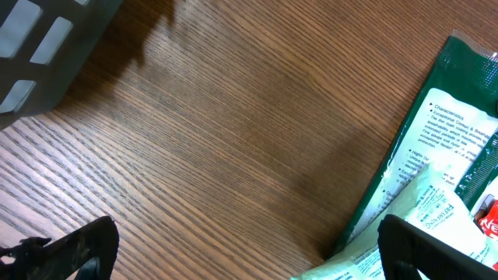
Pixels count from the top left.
distance from fingertips to the green packet at (448, 127): 6 in
